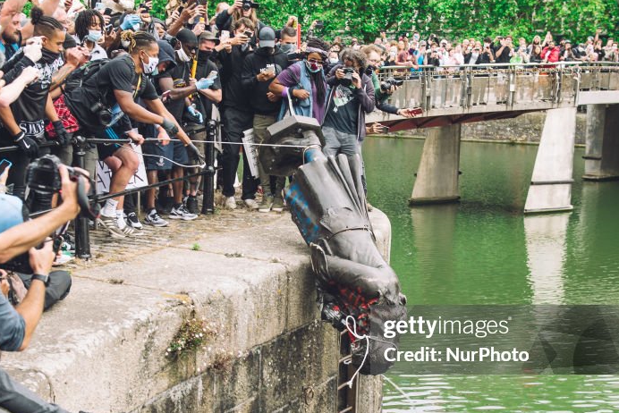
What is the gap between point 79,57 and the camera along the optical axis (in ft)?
22.4

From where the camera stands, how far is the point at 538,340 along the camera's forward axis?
15674 mm

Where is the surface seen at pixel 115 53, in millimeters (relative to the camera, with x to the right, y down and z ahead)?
(-1509, -1195, 7966)

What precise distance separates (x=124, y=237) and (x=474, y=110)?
18.2 meters

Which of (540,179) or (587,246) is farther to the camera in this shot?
(540,179)

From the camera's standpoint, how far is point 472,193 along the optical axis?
29700 mm

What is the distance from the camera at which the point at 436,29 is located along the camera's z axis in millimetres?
38776

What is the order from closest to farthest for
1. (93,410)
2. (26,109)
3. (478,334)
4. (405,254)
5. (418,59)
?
(93,410) → (26,109) → (478,334) → (405,254) → (418,59)

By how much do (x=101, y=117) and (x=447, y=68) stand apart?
706 inches

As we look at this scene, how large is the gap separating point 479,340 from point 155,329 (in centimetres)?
1174

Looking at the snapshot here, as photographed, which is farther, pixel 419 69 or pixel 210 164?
pixel 419 69

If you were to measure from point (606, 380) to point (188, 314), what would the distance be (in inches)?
384

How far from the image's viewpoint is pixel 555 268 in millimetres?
20539

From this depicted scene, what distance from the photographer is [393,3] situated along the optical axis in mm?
37721

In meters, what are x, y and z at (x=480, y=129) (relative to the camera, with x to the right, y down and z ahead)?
(7.07, -3.19, 42.58)

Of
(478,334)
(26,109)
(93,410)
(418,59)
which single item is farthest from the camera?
(418,59)

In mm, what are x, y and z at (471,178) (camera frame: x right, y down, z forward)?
(5141, -889, 32606)

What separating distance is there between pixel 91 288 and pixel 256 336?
47.8 inches

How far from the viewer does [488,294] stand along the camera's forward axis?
59.8ft

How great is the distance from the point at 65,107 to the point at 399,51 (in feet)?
69.1

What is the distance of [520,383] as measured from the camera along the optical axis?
14018 millimetres

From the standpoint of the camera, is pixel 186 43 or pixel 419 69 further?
pixel 419 69

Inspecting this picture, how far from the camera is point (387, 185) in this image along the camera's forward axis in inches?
1184
